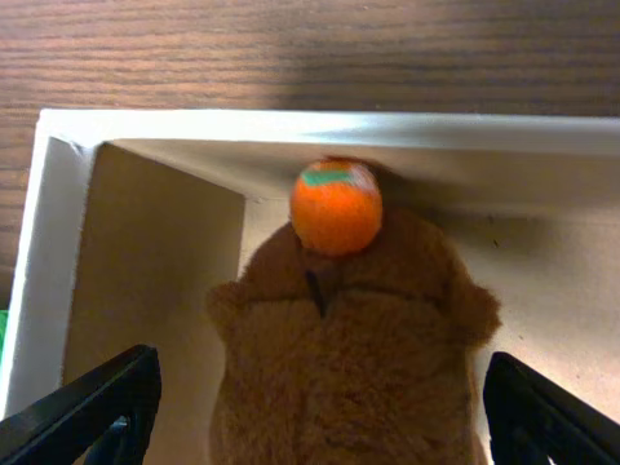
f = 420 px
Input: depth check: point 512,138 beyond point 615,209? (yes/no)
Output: No.
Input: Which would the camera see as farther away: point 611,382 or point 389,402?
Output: Point 611,382.
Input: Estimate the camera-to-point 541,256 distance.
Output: 14.9 centimetres.
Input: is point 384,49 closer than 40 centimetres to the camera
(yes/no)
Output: Yes.
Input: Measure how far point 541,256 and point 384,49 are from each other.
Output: 10.2 centimetres.
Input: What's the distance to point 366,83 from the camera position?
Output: 17.2 centimetres.
